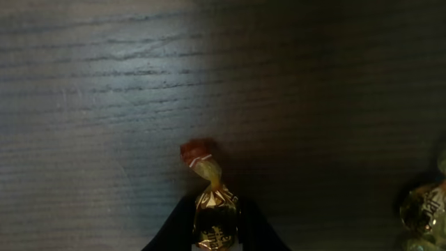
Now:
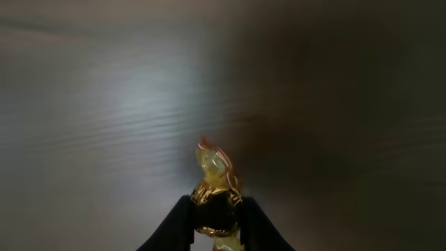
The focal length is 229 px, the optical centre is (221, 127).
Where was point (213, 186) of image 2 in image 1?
moved
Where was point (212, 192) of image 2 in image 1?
moved
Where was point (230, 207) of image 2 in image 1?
on the gripper
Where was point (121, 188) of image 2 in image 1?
hidden
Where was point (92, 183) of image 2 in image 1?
[138, 222]
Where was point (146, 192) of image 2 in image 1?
hidden
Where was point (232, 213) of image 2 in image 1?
on the gripper
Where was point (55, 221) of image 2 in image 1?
out of view
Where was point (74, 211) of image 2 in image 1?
out of view
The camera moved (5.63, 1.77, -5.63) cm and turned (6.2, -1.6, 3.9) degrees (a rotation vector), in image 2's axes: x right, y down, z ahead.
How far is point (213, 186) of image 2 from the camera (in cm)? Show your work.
Same point in image 1: it moved, so can't triangulate
Depth ~ 8.2 cm
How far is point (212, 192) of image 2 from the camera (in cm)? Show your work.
Same point in image 1: it moved, so can't triangulate
Depth ~ 8.2 cm
